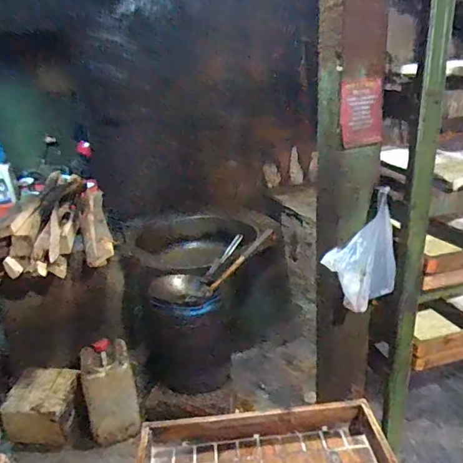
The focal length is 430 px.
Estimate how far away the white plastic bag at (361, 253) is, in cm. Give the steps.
Edges: (388, 187), (355, 312)
Real span ≈ 43.5 cm
Span in the image = sqrt((388 - 355)^2 + (312 - 187)^2) = 129 px
Distance from the camera = focal length * real span / span in the image = 430 * 43.5 / 129 = 145.0 cm
